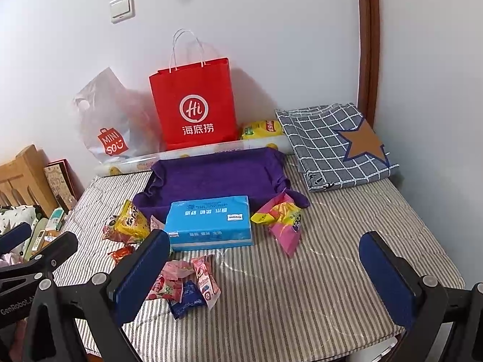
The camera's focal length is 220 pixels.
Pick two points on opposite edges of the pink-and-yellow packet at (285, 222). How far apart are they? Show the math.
True size ≈ 8.6 cm
Endpoints: (265, 204), (299, 235)
Apparent size = √((299 − 265)² + (235 − 204)²) = 46 px
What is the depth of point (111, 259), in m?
0.355
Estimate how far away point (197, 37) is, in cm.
58.5
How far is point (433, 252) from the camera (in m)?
0.325
